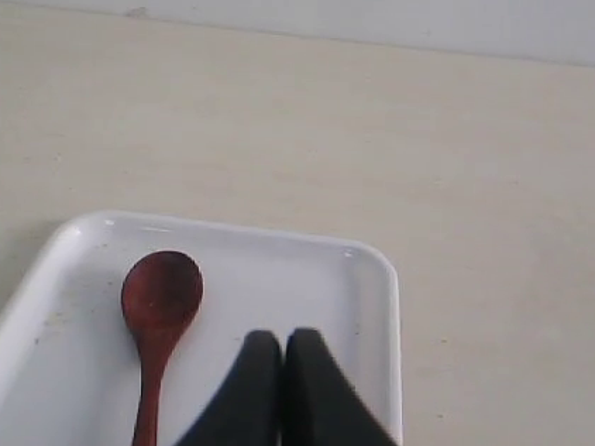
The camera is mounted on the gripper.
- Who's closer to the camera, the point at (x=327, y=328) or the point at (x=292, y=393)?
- The point at (x=292, y=393)
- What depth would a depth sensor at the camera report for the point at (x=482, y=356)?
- 14.8 inches
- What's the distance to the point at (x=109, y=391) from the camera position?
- 13.2 inches
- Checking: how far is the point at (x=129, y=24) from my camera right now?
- 26.9 inches
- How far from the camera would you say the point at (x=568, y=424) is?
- 13.5 inches
